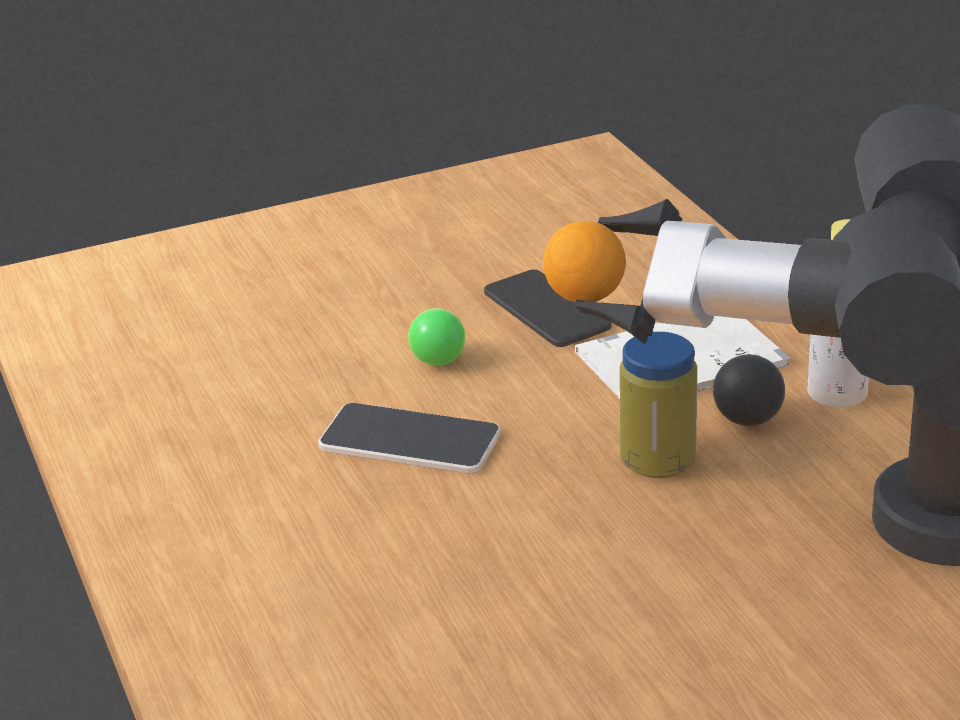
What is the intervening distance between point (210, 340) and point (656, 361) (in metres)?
0.53

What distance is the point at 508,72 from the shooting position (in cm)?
424.3

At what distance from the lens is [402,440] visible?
1.73 meters

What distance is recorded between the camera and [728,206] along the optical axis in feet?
11.89

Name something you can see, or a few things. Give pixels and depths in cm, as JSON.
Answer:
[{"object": "jar", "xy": [658, 405], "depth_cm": 163.0}, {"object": "ball", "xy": [749, 390], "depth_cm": 170.0}]

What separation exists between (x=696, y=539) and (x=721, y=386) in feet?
0.59

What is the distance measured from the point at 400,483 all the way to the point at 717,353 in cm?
36.0

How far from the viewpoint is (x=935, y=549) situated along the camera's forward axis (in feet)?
5.06

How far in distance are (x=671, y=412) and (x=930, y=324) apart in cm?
36.2

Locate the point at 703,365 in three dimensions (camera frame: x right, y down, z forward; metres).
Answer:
(0.218, 0.005, 1.820)

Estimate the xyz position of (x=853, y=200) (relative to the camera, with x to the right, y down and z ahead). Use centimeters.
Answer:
(72.5, -30.9, 362.1)

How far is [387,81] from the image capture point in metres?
4.23

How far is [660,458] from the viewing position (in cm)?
165.9

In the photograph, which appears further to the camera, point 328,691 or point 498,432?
point 498,432

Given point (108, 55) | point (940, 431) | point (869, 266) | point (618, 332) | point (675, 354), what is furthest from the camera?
point (108, 55)

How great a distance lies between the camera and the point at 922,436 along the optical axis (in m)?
1.53

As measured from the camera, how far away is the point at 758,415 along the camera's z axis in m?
1.71

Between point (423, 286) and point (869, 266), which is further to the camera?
point (423, 286)
